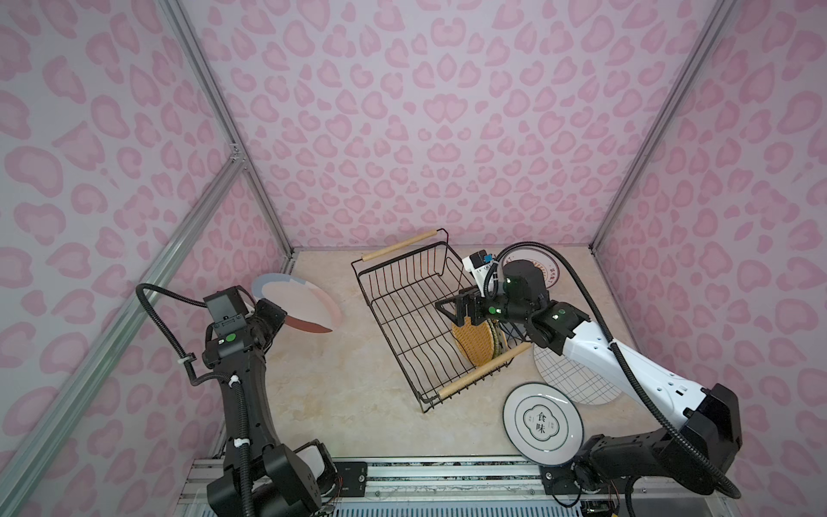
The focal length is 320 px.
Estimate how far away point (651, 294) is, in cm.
98.4
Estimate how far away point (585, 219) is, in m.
1.178
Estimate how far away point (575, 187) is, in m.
1.075
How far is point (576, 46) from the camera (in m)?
0.782
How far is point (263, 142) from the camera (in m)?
0.945
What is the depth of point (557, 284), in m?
1.105
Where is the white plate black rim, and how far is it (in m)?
(542, 422), 0.825 m
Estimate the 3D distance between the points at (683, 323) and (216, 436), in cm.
128.2
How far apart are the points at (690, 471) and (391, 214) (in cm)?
98.7
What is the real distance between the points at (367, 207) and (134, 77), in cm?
63.4
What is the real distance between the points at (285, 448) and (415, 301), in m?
0.677
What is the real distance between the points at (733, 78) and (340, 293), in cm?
115.7
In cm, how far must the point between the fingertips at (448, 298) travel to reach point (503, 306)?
14.5
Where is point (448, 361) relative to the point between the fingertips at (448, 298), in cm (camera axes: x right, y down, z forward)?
1.2, 18.8, 16.3
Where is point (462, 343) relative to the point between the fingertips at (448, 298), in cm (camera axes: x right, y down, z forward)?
5.7, 14.5, 20.2
